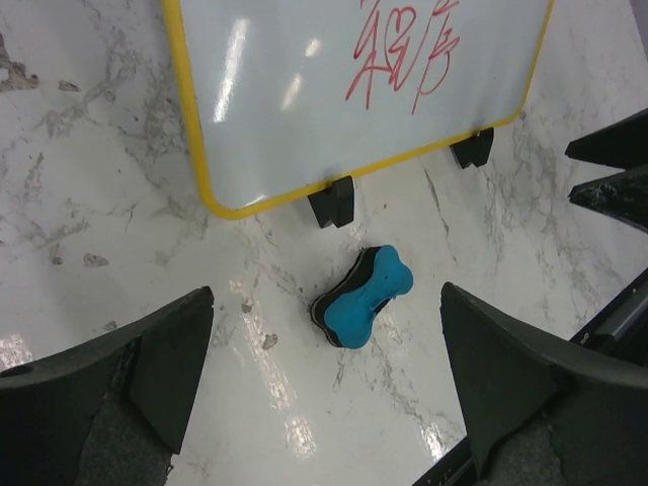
[request] In three-dimensional space, how far apart are the spot at (327,209) and the spot at (77,149)?
[reply] About 5.4 inches apart.
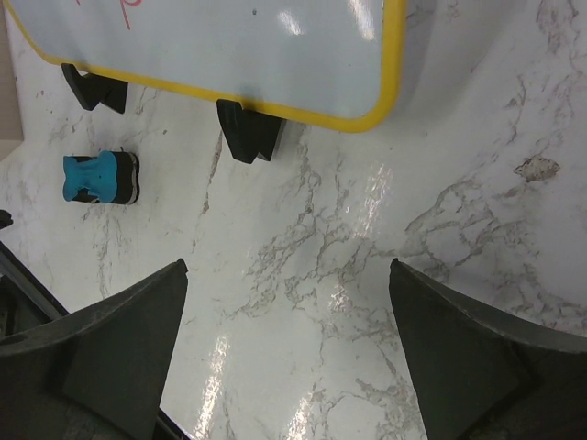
[request] In three-dimensional space, how far apart are the spot at (450,16) and the spot at (492,324)?
[reply] About 4.9 inches apart.
